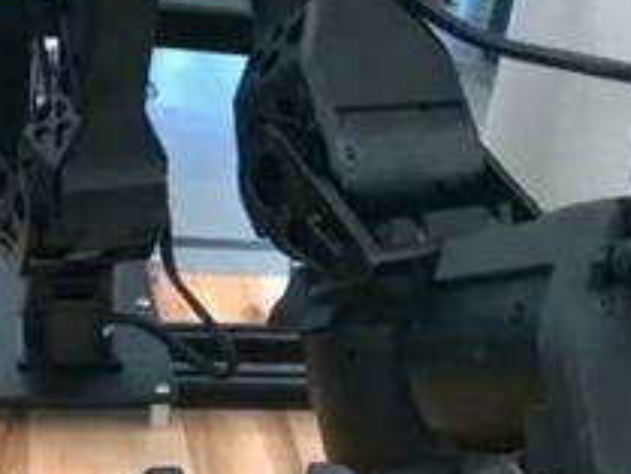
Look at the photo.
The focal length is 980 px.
Question: the spot at (x=134, y=360) further than 34 centimetres from cam
Answer: yes

Question: Compute the depth difference, the spot at (x=348, y=89) minus the spot at (x=605, y=469).
Answer: ~7.8 centimetres

Question: Give the depth of the spot at (x=92, y=390) relative to the camera.
Answer: ~56.1 centimetres

Question: distance from camera to the spot at (x=412, y=243)?
Answer: ~29.9 centimetres

Question: Please report the distance between the lens and the spot at (x=333, y=249).
Answer: ~30.2 centimetres

Question: Estimate how far the spot at (x=333, y=249) lies from the spot at (x=605, y=469) in the physical scene.
Answer: ~10.1 centimetres

